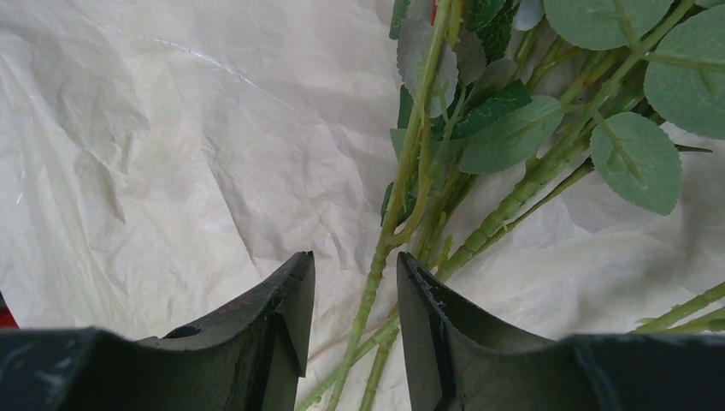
true distance pixel x=233, y=200 to pixel x=632, y=76 = 16.3cm
pixel x=384, y=255 z distance from camera = 14.9cm
less depth (pixel x=199, y=89 vs pixel x=632, y=76) = pixel x=632, y=76
pixel x=233, y=200 depth from viewpoint = 18.2cm
pixel x=190, y=153 depth from viewpoint = 18.1cm
